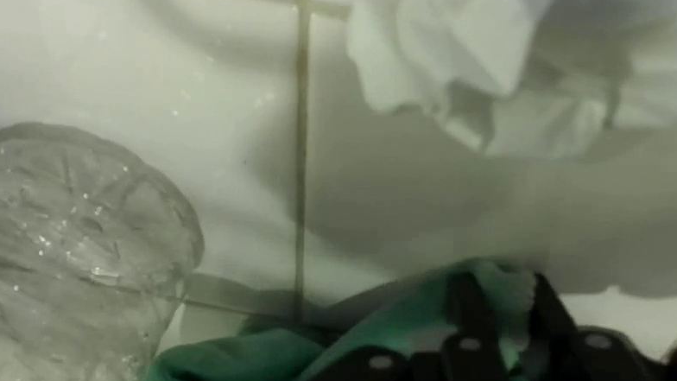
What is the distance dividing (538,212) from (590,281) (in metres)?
0.03

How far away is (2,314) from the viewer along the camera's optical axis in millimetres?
137

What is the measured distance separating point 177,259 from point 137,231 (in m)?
0.01

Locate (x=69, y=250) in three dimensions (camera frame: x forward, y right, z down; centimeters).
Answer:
(15.2, -6.2, 1.4)

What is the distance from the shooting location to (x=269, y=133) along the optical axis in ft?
0.51

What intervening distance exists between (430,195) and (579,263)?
0.147ft

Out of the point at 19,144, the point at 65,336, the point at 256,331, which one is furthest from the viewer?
the point at 256,331

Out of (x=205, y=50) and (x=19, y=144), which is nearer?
(x=205, y=50)

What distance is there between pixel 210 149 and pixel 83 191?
0.03 metres

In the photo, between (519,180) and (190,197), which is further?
(190,197)

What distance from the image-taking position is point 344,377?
0.11 m

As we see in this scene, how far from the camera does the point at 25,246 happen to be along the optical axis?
0.15 metres

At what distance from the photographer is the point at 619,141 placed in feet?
0.44

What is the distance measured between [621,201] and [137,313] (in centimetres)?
12.0

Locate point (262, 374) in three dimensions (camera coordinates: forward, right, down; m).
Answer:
(0.170, -0.021, 0.050)

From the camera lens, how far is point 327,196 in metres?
0.17

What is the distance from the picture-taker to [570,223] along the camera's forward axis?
0.15m

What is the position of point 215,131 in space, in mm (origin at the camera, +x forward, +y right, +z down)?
(158, -30, -14)

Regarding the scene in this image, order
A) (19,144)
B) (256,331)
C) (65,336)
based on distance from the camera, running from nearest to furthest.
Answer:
(65,336), (19,144), (256,331)

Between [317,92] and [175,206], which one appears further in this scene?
[175,206]

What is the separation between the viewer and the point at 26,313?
14.0 centimetres

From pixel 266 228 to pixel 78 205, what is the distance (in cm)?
4.8

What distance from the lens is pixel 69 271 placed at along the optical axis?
15.0 cm
